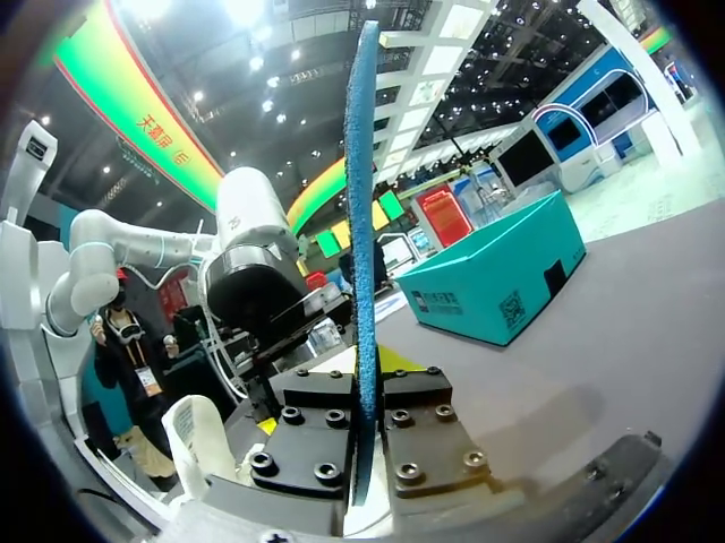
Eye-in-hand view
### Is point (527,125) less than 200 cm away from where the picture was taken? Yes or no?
no

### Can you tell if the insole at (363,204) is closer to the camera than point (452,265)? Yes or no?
yes

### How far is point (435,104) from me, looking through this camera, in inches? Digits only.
252.9

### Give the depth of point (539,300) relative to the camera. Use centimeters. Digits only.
29.9

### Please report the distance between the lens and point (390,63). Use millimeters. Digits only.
4810

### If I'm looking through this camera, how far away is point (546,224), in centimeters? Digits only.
32.1

